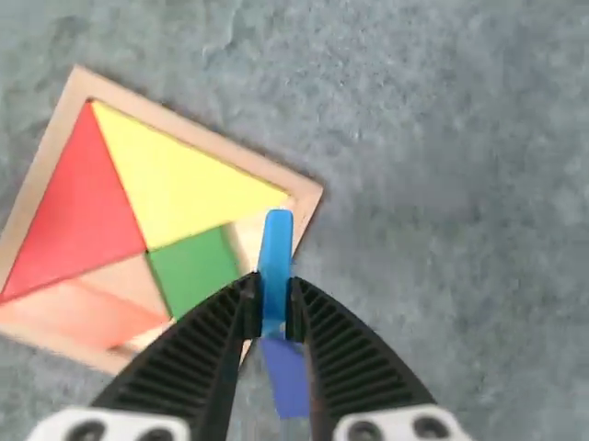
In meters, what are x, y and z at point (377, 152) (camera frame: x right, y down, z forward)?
(0.044, -0.032, 0.210)

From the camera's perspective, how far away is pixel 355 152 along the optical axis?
0.21 metres

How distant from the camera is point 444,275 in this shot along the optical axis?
220 mm

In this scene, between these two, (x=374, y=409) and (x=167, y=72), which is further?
(x=167, y=72)

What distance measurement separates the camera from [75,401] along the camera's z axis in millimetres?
210

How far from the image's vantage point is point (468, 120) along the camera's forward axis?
8.38 inches

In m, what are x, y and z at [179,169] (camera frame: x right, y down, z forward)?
(-0.052, -0.022, 0.195)

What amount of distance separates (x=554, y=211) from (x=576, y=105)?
0.185 ft

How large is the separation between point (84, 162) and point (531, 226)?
0.739 feet

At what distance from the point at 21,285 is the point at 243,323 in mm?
141

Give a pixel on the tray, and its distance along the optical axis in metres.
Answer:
[306, 197], 0.203 metres

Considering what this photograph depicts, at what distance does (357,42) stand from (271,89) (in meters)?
0.05

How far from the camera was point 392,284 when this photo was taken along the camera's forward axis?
8.59 inches

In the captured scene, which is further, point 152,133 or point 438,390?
point 438,390

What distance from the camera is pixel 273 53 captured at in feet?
0.66

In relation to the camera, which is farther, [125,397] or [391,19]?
[391,19]

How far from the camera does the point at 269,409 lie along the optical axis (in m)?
0.22

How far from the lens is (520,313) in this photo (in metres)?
0.23
